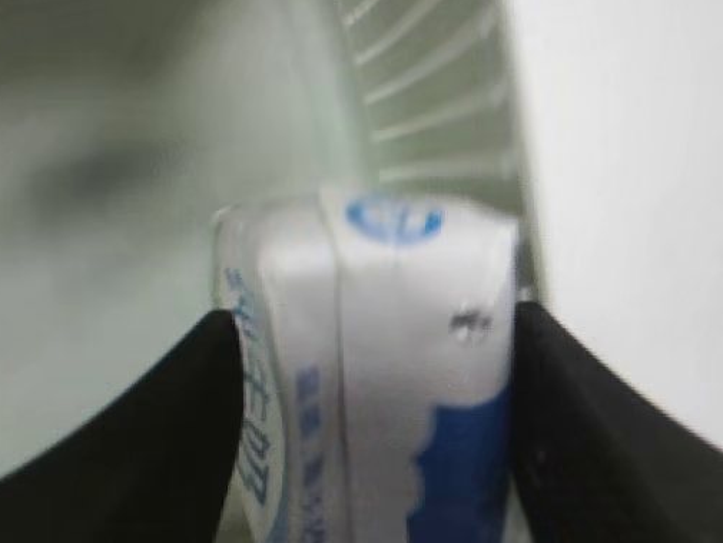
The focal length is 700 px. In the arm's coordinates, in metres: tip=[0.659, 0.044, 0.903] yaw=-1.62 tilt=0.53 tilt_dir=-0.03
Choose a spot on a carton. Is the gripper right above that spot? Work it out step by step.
Carton: pixel (372, 376)
Spot straight below the gripper: (375, 366)
Gap right in the image ≈ -0.001 m
Gap up in the image ≈ 0.001 m
Image right, in the arm's axes = (cos(yaw), sin(yaw)) = (cos(-1.62), sin(-1.62)) = (-0.049, -0.999)
Image up, in the arm's axes = (-sin(yaw), cos(yaw)) = (0.999, -0.049)
Move = gap right × image right + gap up × image up = -0.001 × (-0.049, -0.999) + 0.001 × (0.999, -0.049) = (0.001, 0.001) m
New position = tip + move = (0.659, 0.044) + (0.001, 0.001) = (0.660, 0.045) m
Length of the move = √(0.001² + 0.001²) = 0.001 m
Lined up (within 0.02 m)? 0.001 < 0.02, so yes
